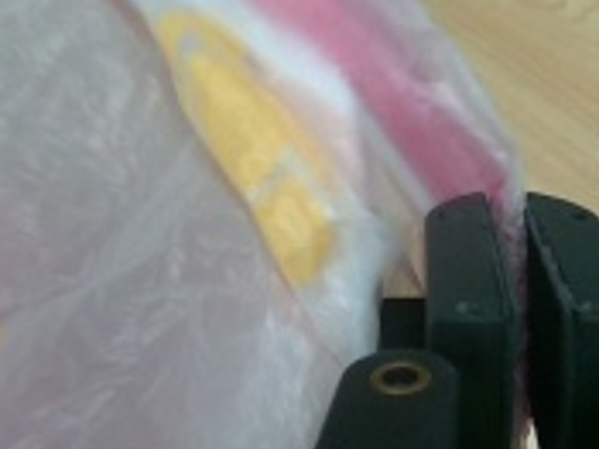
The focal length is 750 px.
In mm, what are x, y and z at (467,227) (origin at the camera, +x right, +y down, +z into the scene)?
(23, 0, 101)

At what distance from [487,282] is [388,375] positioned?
0.73 inches

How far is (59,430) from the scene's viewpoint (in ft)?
0.819

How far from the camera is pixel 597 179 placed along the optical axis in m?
0.342

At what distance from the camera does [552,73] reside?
367mm

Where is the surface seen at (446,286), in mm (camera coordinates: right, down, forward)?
(17, 7, 83)

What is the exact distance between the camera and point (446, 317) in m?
0.077

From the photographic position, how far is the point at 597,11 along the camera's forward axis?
0.374m

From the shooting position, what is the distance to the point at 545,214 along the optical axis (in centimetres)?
10.5

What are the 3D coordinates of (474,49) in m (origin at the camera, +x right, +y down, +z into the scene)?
(0.092, -0.092, 0.381)

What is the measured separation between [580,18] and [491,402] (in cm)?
35.0

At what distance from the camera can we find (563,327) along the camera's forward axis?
0.076m

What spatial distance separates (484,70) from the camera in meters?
0.376

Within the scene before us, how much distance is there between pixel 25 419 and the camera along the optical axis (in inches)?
9.94
